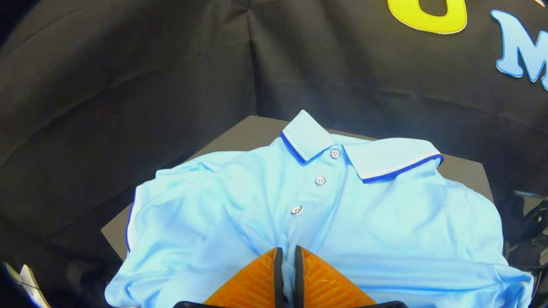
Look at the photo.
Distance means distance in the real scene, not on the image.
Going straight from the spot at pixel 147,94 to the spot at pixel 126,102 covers 7 cm.
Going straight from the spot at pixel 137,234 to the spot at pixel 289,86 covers 78 cm.
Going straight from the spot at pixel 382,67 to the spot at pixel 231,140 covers 62 cm.
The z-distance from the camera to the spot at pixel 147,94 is 58 cm.
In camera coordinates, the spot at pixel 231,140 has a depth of 35 cm.
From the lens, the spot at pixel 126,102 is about 54 cm away.
